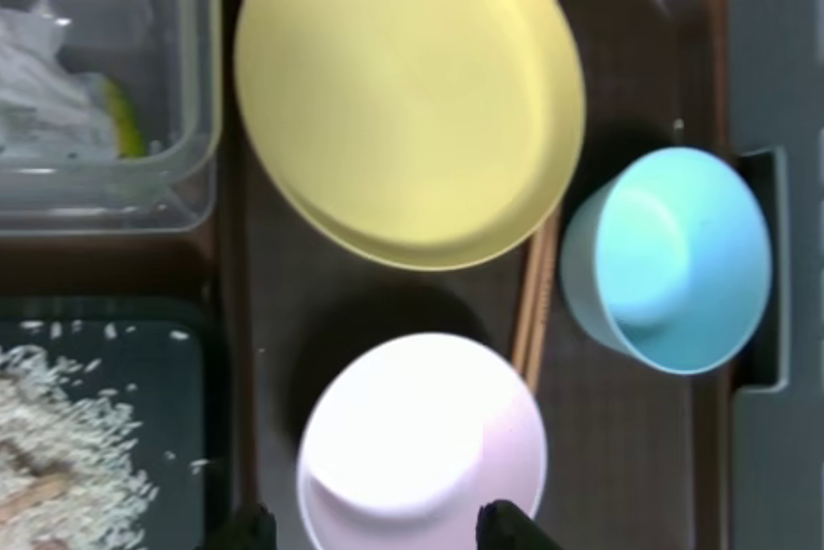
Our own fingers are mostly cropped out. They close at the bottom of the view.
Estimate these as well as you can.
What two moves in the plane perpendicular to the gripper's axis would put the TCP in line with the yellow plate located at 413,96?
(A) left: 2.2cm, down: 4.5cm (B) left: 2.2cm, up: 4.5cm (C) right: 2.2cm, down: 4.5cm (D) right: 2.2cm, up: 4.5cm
D
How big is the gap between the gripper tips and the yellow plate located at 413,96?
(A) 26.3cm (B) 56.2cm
A
